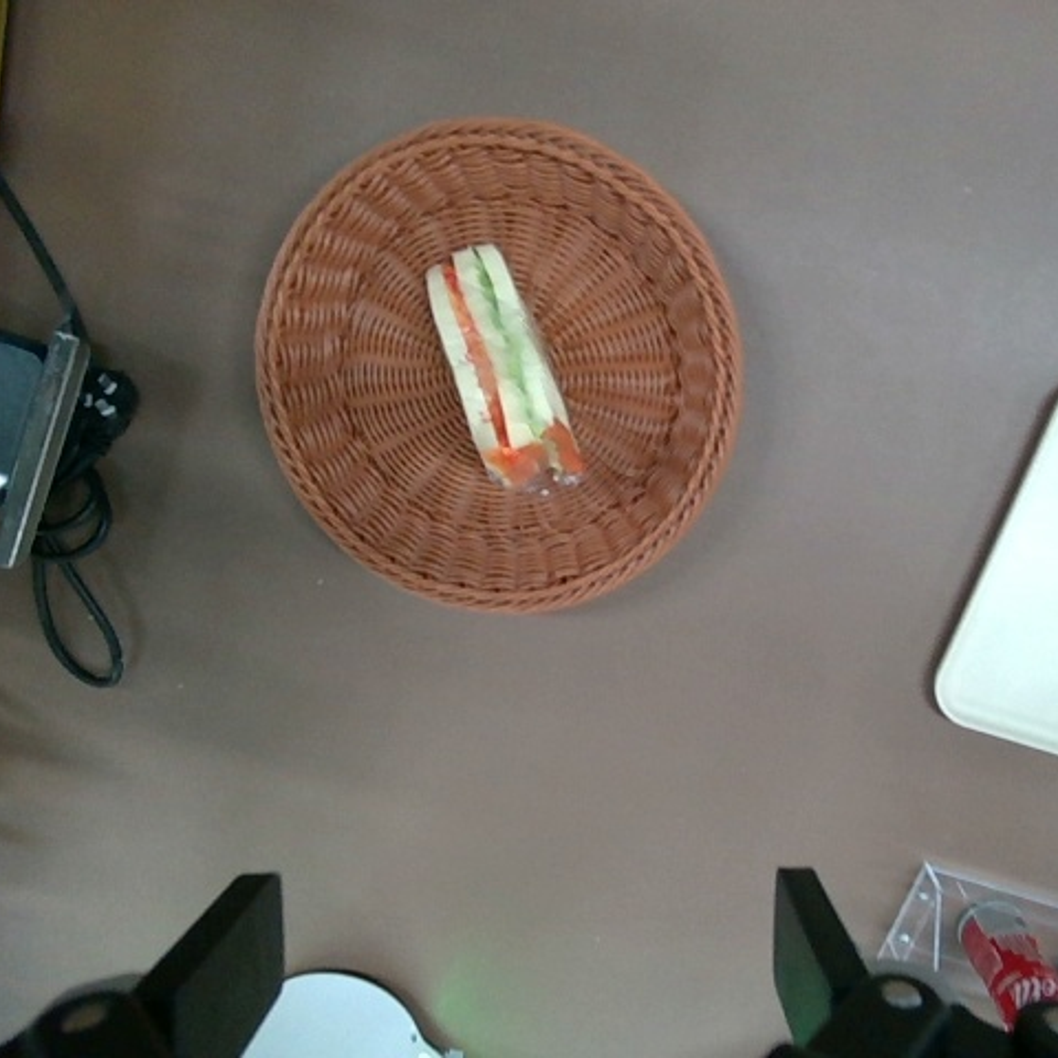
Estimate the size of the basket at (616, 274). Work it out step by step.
Real size ≈ 29.1 cm
Edges: (499, 120), (499, 609)
Apparent size = 609 - 120 = 489 px
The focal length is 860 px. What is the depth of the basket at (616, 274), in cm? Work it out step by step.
Depth = focal length × real size / apparent size = 860 × 29.1 / 489 = 51.2 cm
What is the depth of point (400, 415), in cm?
56.1
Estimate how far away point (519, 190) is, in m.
0.52
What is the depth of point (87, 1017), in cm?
9.7
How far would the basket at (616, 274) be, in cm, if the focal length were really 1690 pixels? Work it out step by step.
Depth = focal length × real size / apparent size = 1690 × 29.1 / 489 = 100.6 cm
